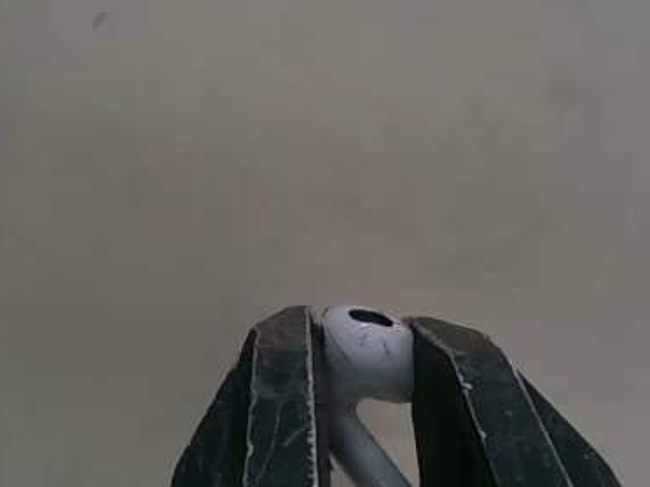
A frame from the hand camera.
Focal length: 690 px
As seen in the photo, which lies farther from the camera: the white earbud at (366, 353) or the spot at (243, 74)?
spot at (243, 74)
Guess how far the spot at (53, 154) is from the lens. Give it in mm.
114
Give me the depth of the spot at (63, 86). Give it in mm.
117
